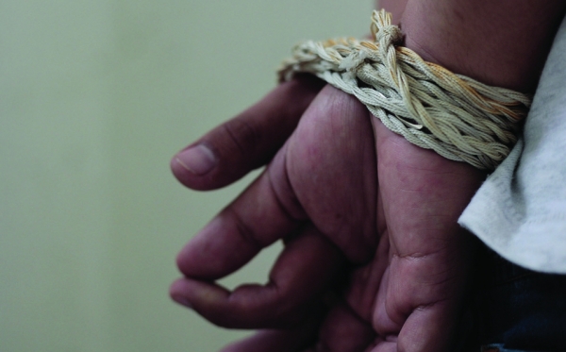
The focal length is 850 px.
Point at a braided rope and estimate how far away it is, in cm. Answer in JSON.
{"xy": [416, 93], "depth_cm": 33.8}
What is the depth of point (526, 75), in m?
0.34
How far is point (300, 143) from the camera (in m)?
0.39
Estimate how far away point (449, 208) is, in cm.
33.1
